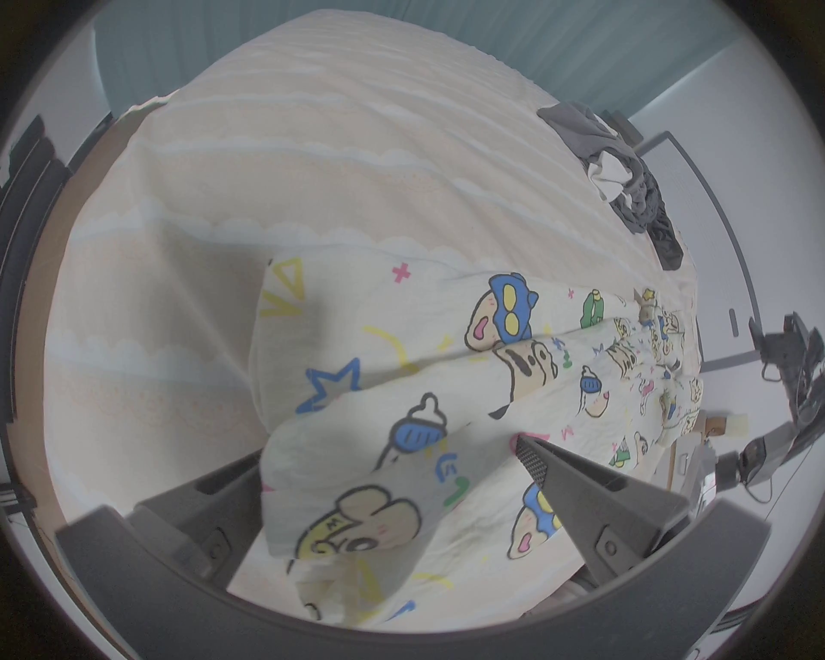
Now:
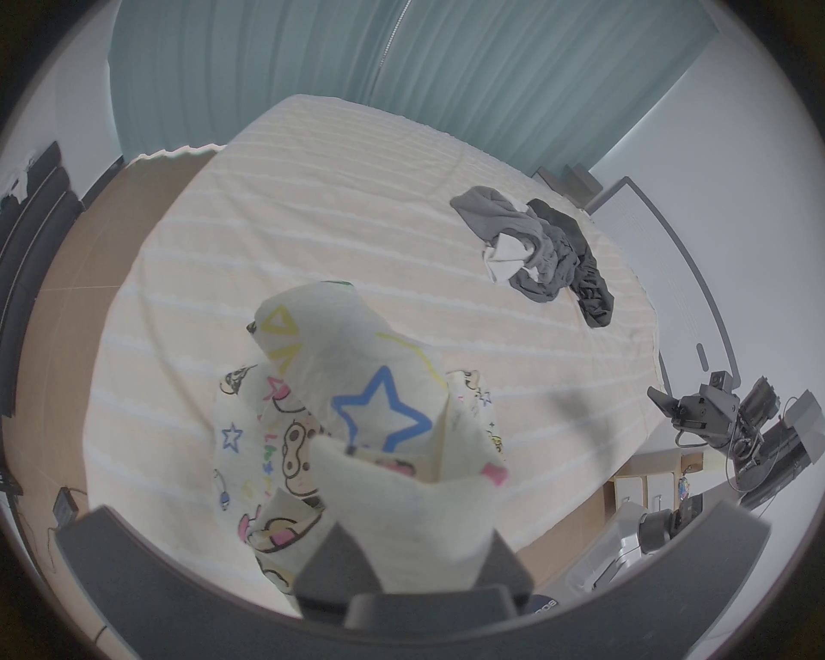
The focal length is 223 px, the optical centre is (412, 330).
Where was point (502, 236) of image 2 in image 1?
[604, 154]
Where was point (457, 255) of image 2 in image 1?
[569, 163]
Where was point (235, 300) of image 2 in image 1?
[333, 139]
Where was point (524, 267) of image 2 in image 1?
[622, 192]
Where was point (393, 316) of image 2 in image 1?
[553, 206]
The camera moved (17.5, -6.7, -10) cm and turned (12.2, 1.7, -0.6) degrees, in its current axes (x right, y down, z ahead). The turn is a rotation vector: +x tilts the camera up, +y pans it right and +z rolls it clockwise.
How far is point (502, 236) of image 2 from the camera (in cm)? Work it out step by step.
In image 1: (604, 154)
Lens distortion: too large to triangulate
Depth ≈ 45.2 cm
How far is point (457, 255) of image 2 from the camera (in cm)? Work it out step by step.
In image 1: (569, 163)
Lens distortion: too large to triangulate
Depth ≈ 44.6 cm
